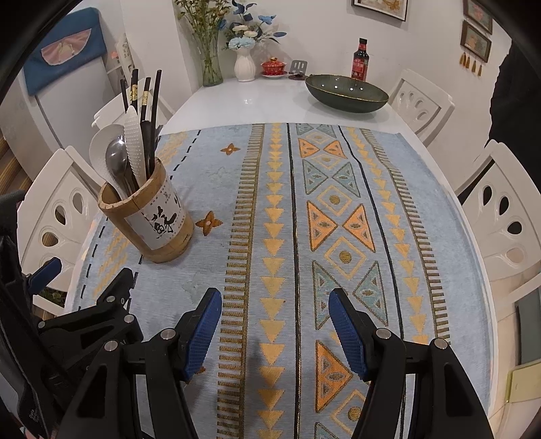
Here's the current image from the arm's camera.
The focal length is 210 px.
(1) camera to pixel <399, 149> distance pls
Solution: Roughly 0.40 m.
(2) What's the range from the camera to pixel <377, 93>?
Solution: Roughly 0.49 m.
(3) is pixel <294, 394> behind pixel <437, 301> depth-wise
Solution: No.
